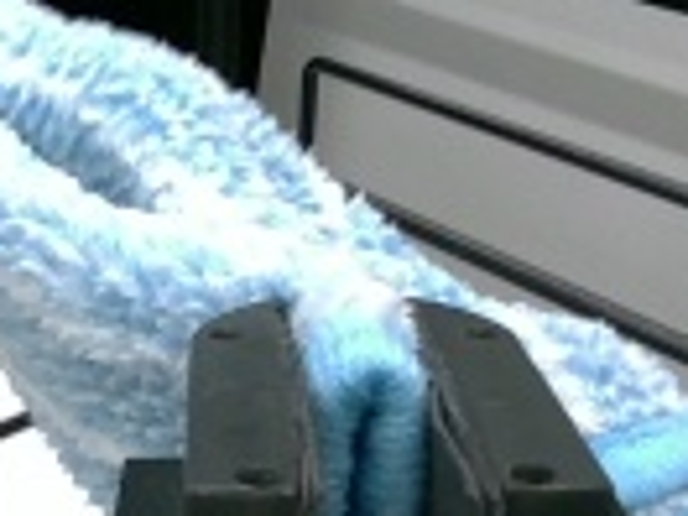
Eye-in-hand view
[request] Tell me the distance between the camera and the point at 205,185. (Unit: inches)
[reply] approximately 5.6 inches
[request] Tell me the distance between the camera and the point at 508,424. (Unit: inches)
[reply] approximately 3.3 inches
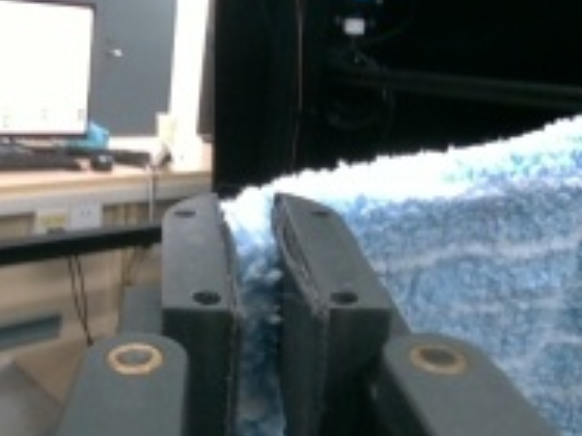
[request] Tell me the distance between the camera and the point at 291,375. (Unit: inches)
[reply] approximately 3.6 inches
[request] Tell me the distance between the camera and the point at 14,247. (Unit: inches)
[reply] approximately 42.3 inches
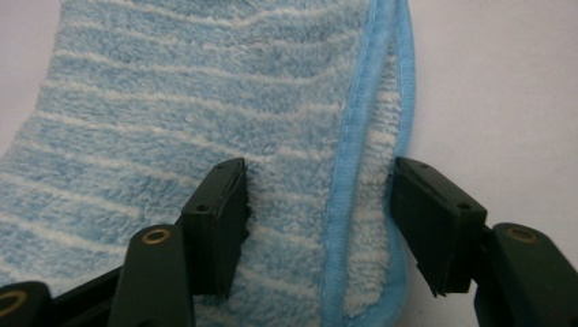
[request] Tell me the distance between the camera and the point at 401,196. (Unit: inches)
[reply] approximately 3.4 inches
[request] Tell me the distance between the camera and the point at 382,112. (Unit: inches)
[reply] approximately 4.0 inches
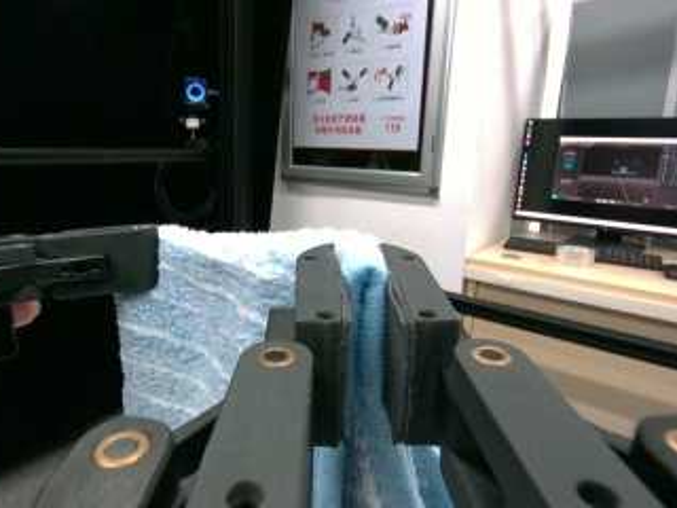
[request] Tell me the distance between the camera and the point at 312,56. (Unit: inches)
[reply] approximately 62.2 inches
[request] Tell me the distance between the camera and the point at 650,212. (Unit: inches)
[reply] approximately 58.1 inches
